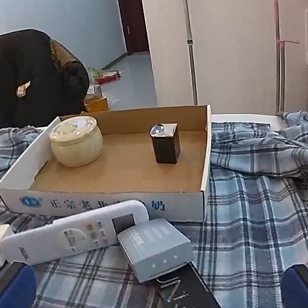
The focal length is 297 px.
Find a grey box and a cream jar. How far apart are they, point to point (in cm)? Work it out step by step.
Grey box: pixel (154, 244), depth ≈ 22.7 cm
Cream jar: pixel (76, 141), depth ≈ 37.2 cm
Difference across the image ≈ 14.3 cm
Depth difference = 37.2 - 22.7 = 14.5 cm
Total distance = √(difference across the image² + depth difference²) = √(14.3² + 14.5²) = 20.4 cm
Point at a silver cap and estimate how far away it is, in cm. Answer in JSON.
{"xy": [164, 130], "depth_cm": 35.7}
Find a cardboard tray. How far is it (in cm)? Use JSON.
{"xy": [108, 198], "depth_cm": 28.1}
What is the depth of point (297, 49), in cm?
140.0
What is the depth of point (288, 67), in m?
1.474
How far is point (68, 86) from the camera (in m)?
1.484
